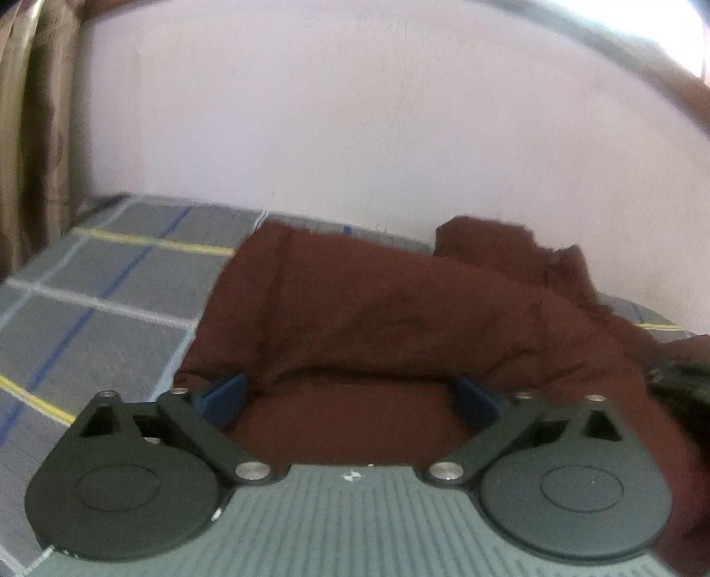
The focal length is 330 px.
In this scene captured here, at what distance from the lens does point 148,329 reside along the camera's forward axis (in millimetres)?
213

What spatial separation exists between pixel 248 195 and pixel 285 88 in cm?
14.7

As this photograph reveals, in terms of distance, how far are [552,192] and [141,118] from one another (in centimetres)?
56.5

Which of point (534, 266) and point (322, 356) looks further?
point (534, 266)

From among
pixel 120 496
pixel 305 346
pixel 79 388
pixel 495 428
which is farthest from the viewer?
pixel 79 388

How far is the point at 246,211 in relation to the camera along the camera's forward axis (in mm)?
393

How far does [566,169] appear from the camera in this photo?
0.317 meters

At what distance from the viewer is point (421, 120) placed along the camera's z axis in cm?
32.4

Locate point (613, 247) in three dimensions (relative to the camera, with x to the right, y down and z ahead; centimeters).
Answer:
(35.8, -6.7, 35.0)

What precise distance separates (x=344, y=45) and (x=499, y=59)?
17.2 cm

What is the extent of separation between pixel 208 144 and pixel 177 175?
7.2 cm

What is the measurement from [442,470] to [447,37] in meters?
0.383

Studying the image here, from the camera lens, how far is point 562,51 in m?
0.240

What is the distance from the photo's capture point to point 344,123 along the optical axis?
13.32 inches

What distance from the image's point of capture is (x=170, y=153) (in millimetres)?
379

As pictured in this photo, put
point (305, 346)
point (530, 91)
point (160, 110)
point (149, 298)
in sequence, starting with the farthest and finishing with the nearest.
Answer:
point (160, 110)
point (530, 91)
point (149, 298)
point (305, 346)

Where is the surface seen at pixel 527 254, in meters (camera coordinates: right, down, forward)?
(0.150, -0.035, 0.257)

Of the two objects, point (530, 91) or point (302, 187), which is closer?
point (530, 91)

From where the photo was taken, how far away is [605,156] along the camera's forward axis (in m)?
0.293

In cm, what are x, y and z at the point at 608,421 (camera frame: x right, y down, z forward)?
(7.5, 3.7, 7.1)

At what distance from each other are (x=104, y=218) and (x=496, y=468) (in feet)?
1.576

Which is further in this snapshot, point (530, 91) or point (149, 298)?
point (530, 91)

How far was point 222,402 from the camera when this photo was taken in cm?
10.9
